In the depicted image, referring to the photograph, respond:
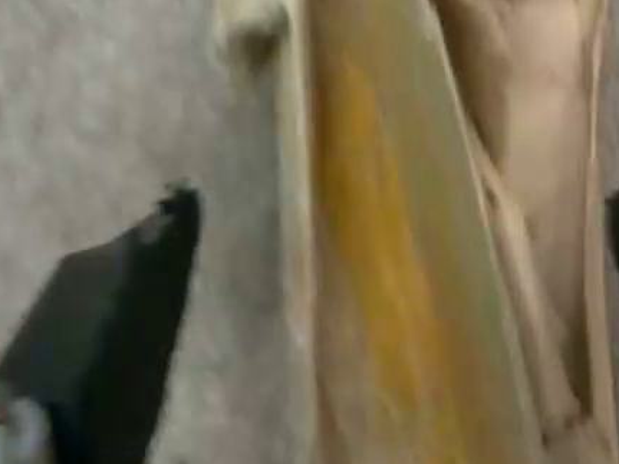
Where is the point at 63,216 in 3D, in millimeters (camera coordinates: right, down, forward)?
(-57, -3, 166)

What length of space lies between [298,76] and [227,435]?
0.064 meters

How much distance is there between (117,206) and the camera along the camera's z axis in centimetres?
16.4

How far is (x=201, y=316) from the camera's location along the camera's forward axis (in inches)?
6.19

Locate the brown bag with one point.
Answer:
(445,296)

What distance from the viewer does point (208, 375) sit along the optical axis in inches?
6.12

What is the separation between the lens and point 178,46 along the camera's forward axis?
164 millimetres

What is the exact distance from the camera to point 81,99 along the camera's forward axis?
16.8cm

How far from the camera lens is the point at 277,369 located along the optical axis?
0.496ft

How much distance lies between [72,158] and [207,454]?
6.1 cm

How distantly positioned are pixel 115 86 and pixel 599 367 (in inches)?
4.56

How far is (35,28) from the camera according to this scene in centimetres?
17.2

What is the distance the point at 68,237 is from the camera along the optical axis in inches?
6.50

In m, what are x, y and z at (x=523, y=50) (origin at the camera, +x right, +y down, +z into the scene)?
(0.042, -0.026, 0.133)

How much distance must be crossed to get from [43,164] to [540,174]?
0.113 metres
